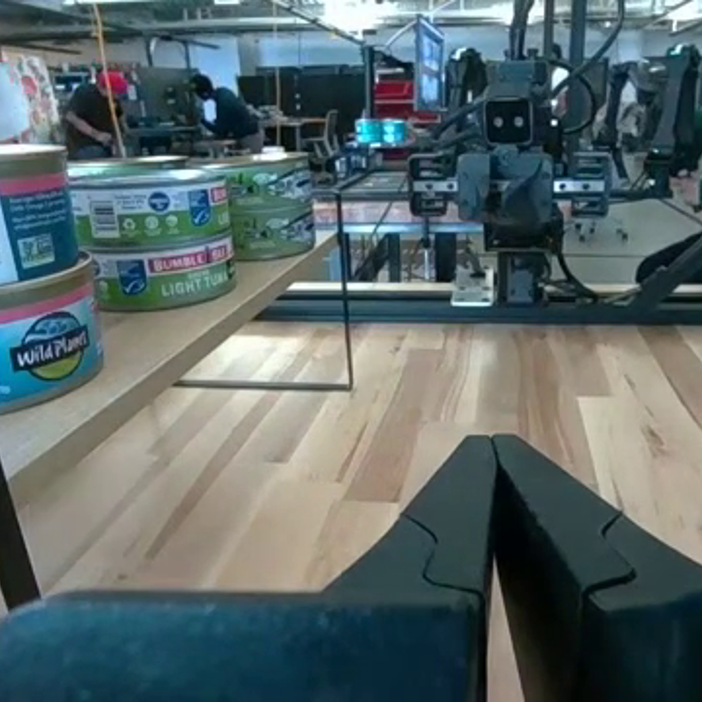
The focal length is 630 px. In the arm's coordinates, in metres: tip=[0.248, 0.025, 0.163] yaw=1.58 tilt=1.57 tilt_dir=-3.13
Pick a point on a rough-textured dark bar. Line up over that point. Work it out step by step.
Rough-textured dark bar: at (242, 644)
Spot straight below the gripper: below the picture
Error right in the picture ≈ -0.020 m
Error up in the picture ≈ -0.070 m (as if seen from straight overhead; perspective puts the point's pixel above the landing spot)
Picture right, in the arm's axes = (cos(yaw), sin(yaw)) = (cos(1.58), sin(1.58)) = (-0.009, 1.000)
Picture up, in the arm's axes = (-sin(yaw), cos(yaw)) = (-1.000, -0.009)
Move = error right × picture right + error up × picture up = -0.020 × (-0.009, 1.000) + (-0.070) × (-1.000, -0.009) = (0.070, -0.019) m
New position = tip + move = (0.248, 0.025) + (0.070, -0.019) = (0.318, 0.006) m
Distance to move = √(0.070² + (-0.019)²) = 0.073 m
Already lined up (within 0.02 m)? 0.073 ≥ 0.02, so no
